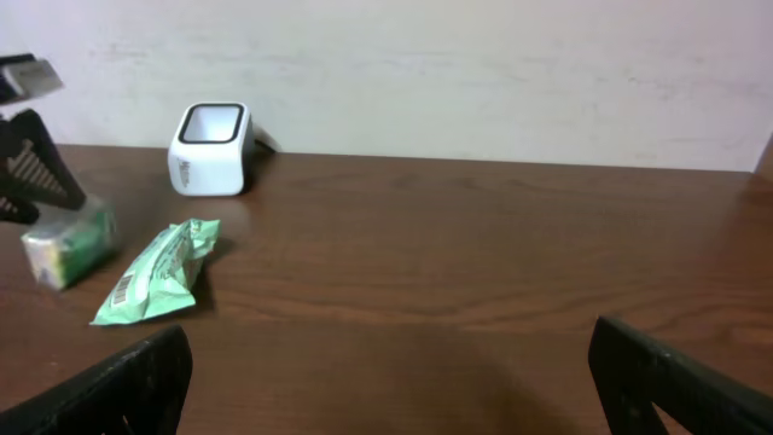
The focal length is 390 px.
> How far are you from the green packet? Measure from the fingertips. I need it in cm.
27.0
